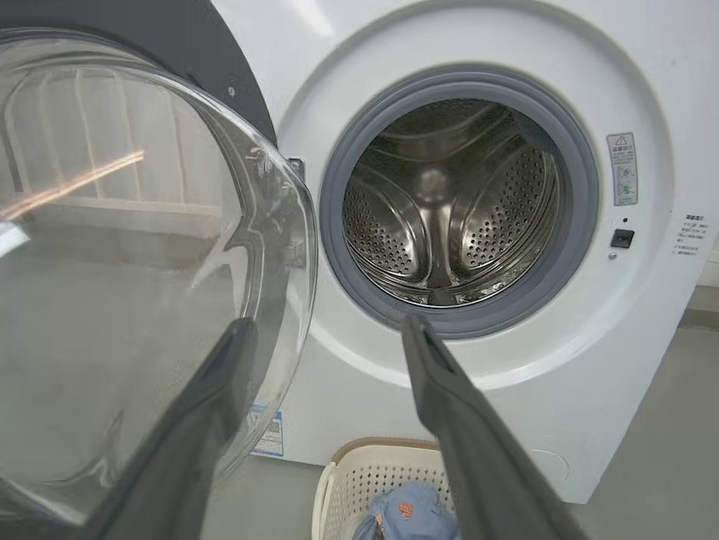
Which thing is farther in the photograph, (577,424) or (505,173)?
(505,173)

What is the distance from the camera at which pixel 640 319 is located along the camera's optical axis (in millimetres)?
447

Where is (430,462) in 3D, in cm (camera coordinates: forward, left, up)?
(53.4, -10.1, -27.6)

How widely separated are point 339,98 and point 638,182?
0.335m

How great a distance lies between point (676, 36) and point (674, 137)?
0.308 feet

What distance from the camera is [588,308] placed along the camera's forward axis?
465mm

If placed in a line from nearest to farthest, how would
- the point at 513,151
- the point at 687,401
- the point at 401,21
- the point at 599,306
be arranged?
the point at 401,21
the point at 599,306
the point at 513,151
the point at 687,401

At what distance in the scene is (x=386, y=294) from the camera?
507 millimetres

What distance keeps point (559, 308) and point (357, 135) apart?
0.326 m

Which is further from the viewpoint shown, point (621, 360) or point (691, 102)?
point (621, 360)

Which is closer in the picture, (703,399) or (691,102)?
(691,102)

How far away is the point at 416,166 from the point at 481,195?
137 mm

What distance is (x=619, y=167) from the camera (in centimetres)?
39.7

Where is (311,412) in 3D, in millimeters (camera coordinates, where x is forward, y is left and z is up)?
(556, 74, -216)

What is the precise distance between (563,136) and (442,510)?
49.0cm

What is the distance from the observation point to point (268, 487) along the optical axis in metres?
0.591

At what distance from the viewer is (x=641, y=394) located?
1.598 feet

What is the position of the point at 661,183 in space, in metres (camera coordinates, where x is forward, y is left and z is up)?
(0.394, -0.321, 0.092)

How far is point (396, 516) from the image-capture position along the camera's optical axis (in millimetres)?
480

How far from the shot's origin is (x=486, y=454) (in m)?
0.066

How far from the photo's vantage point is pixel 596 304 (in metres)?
0.461

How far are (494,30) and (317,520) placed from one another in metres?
0.546

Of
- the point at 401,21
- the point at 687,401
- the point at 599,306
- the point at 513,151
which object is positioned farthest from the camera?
the point at 687,401
